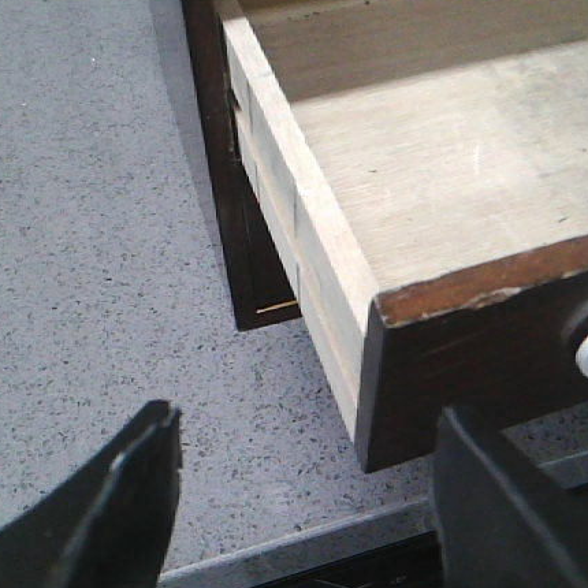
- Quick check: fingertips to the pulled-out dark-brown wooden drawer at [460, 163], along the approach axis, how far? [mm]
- 178 millimeters
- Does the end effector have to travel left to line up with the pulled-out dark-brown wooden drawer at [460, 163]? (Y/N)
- N
